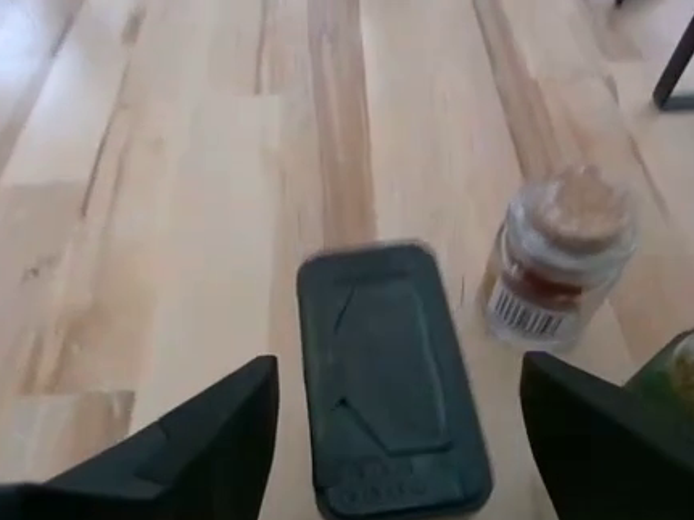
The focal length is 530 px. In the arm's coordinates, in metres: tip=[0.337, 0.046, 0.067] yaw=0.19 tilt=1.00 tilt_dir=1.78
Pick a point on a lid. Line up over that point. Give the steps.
Lid: pixel (400, 458)
Going straight down, the gripper lands at: (407, 378)
Error right in the picture ~ -0.003 m
Error up in the picture ~ -0.019 m
Picture right, in the arm's axes = (cos(yaw), sin(yaw)) = (cos(0.19), sin(0.19)) = (0.982, 0.189)
Picture up, in the arm's axes = (-sin(yaw), cos(yaw)) = (-0.189, 0.982)
Move = error right * picture right + error up * picture up = -0.003 * (0.982, 0.189) + (-0.019) * (-0.189, 0.982) = (0.001, -0.019) m
Goal = tip + move = (0.337, 0.046) + (0.001, -0.019) = (0.338, 0.027) m
Distance to move = sqrt(0.001**2 + (-0.019)**2) = 0.019 m
Lined up to begin with (within 0.02 m)? 0.019 < 0.02, so yes
